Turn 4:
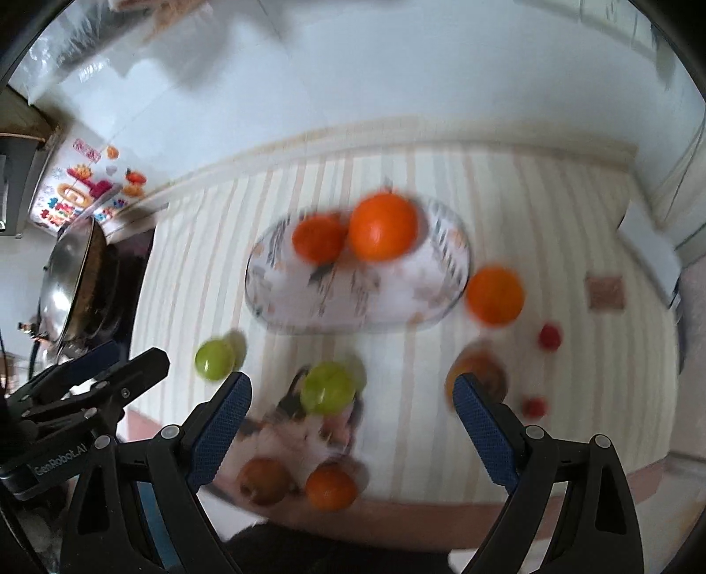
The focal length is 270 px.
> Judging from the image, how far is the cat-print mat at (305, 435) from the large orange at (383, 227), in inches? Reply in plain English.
10.1 inches or so.
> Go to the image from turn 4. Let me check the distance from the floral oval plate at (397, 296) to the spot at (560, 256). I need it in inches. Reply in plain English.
The distance is about 8.8 inches.
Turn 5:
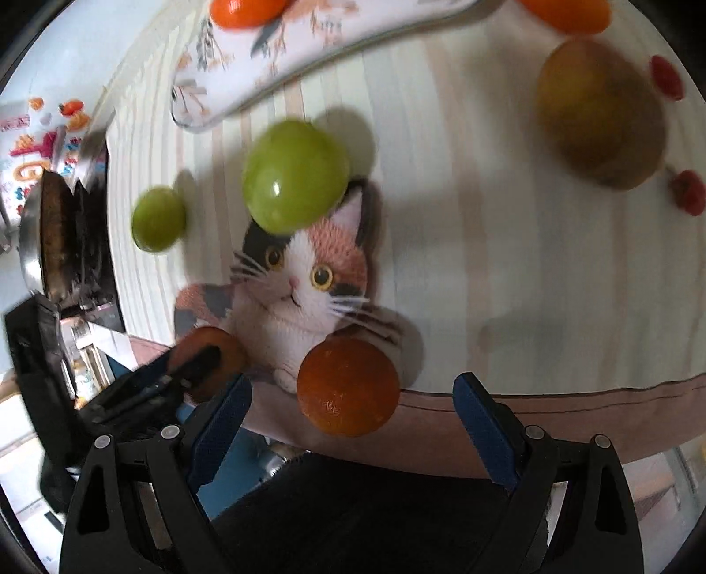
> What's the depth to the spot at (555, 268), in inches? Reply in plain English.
About 4.3 inches.
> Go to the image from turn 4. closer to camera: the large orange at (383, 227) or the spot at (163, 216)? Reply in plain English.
Closer: the large orange at (383, 227)
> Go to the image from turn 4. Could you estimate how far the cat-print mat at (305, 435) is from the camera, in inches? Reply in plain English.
It's roughly 11.9 inches from the lens.
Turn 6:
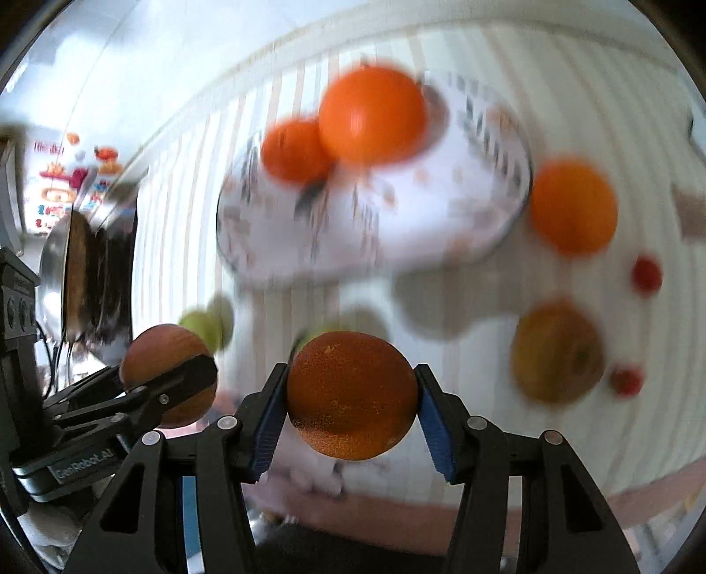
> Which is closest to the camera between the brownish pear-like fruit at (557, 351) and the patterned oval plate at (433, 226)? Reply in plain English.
That's the brownish pear-like fruit.
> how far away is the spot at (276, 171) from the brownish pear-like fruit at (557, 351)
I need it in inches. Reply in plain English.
Best guess: 8.8 inches.
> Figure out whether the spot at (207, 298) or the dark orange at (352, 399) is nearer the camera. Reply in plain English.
The dark orange at (352, 399), by the look of it.
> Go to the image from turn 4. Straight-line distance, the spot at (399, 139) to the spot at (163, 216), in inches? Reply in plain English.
Just about 21.3 inches.
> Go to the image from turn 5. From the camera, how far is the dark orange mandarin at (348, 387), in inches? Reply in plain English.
It's 4.9 inches away.
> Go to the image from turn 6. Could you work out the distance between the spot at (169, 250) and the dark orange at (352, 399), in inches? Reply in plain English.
I get 15.2 inches.
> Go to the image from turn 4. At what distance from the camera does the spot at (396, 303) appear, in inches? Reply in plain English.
The depth is 12.1 inches.
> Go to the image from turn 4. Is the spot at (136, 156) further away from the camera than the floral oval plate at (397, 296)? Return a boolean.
true
